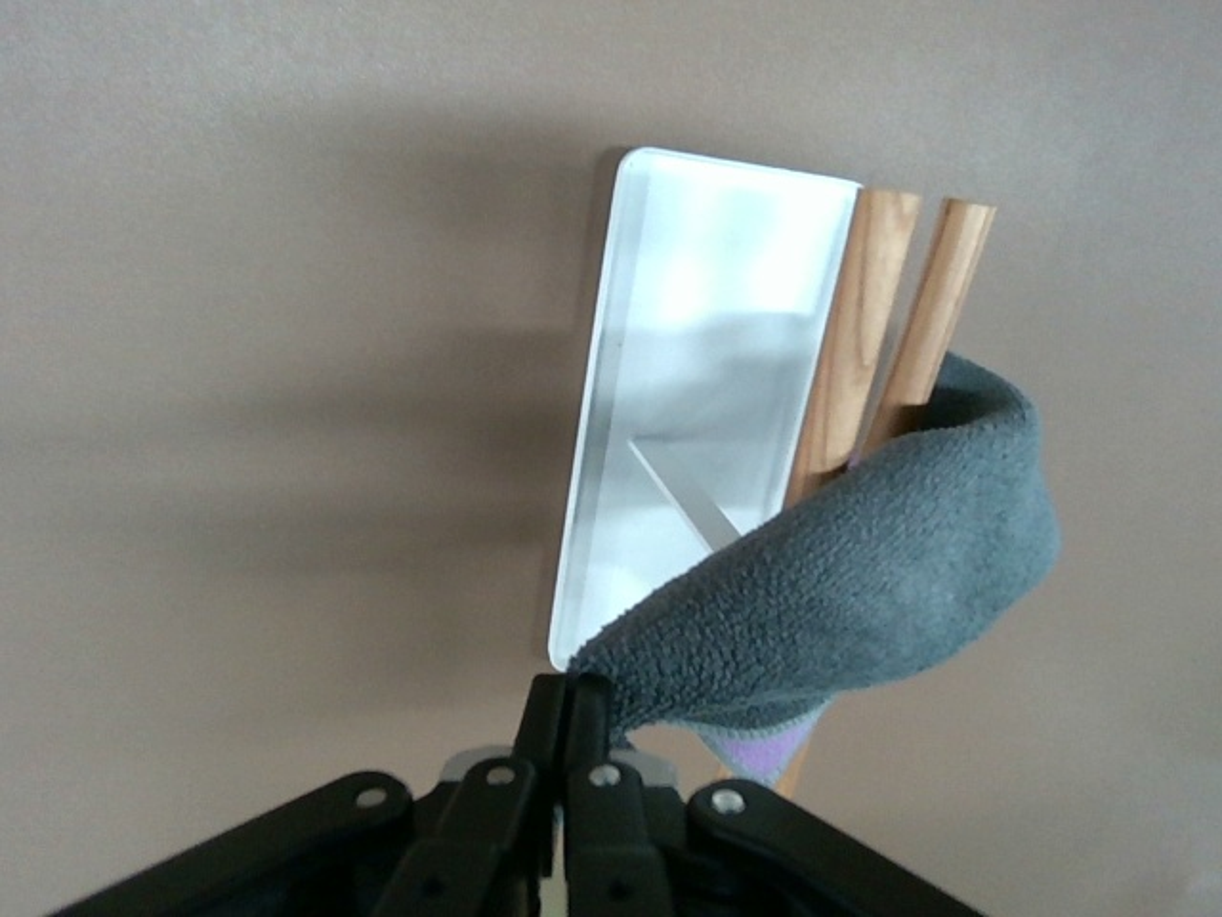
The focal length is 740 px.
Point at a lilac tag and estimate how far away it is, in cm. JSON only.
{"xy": [766, 749], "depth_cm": 19.0}
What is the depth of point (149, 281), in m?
0.257
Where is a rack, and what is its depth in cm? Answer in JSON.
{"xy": [705, 363], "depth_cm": 31.8}
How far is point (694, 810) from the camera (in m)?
0.109
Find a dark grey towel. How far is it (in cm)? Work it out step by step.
Location: (898, 574)
Endpoints: (778, 514), (907, 677)
Size in the image = sqrt((907 - 778)^2 + (677 - 514)^2) = 208 px
Real size: about 4.9 cm
Depth = focal length * real size / size in the image = 740 * 4.9 / 208 = 17.4 cm
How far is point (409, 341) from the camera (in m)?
0.288
